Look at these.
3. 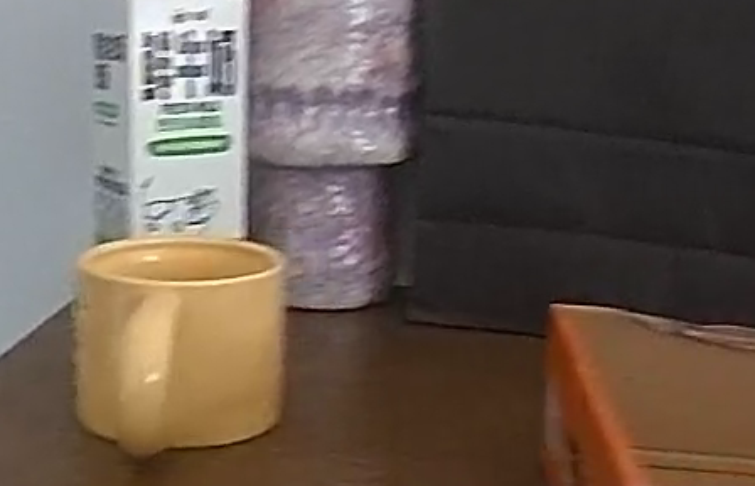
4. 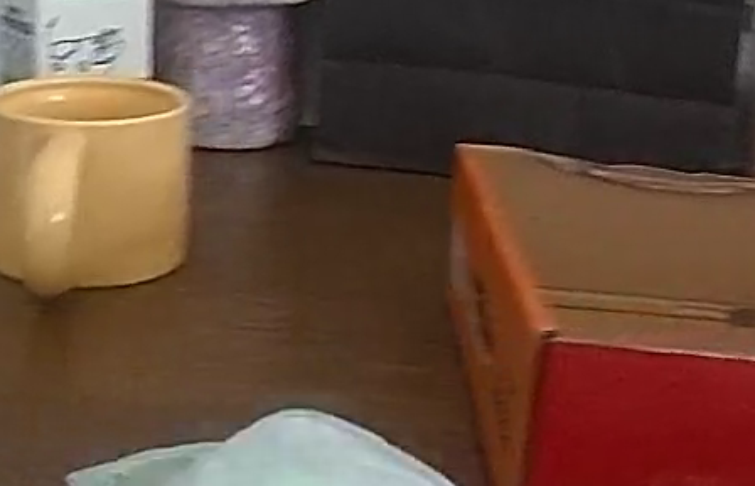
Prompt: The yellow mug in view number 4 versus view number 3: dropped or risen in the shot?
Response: risen

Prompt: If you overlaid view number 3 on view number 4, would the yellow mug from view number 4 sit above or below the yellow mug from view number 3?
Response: above

